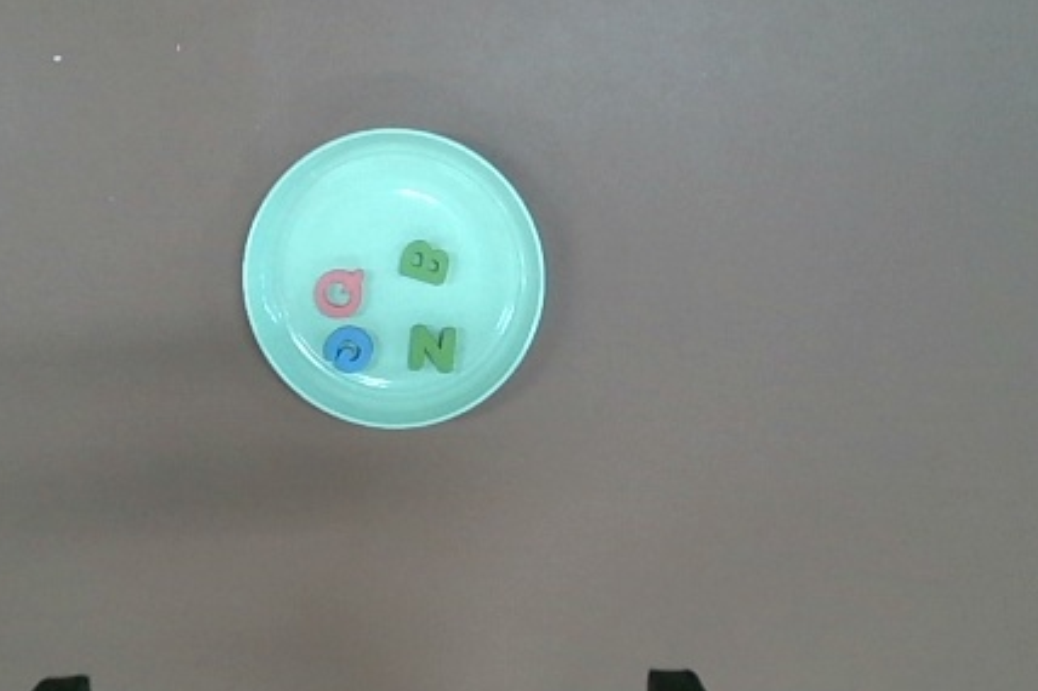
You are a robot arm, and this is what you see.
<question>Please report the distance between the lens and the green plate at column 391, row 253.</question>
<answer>approx. 63.3 cm</answer>
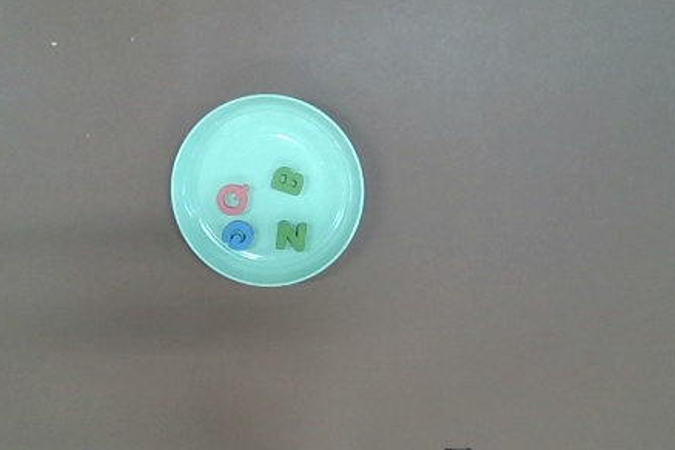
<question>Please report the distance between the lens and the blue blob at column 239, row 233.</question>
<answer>approx. 63.7 cm</answer>
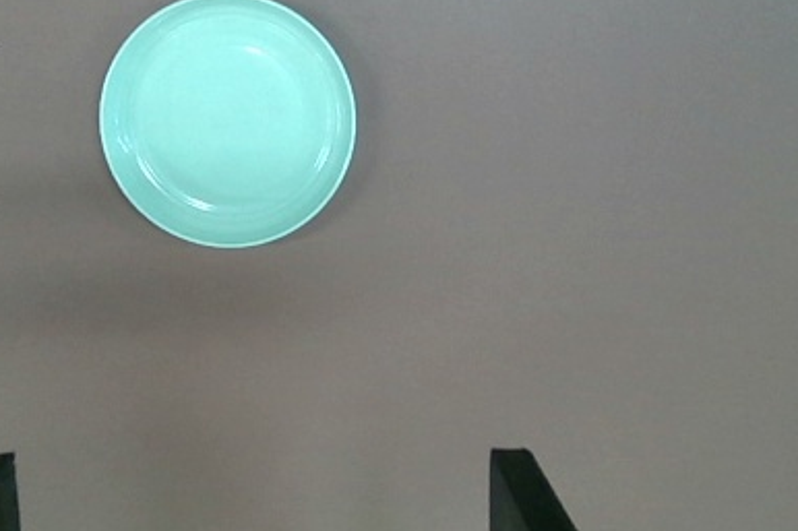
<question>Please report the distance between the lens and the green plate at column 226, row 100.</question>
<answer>approx. 63.6 cm</answer>
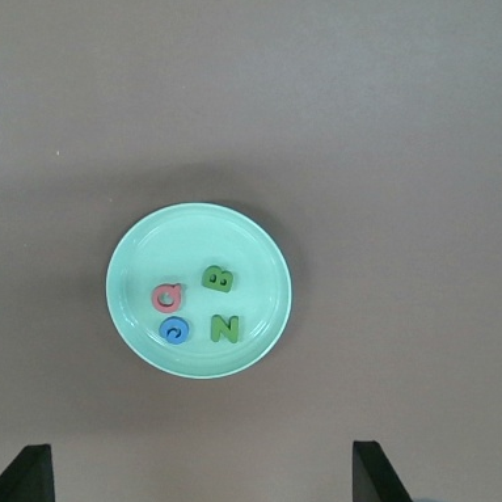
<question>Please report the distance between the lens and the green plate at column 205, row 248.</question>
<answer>approx. 54.7 cm</answer>
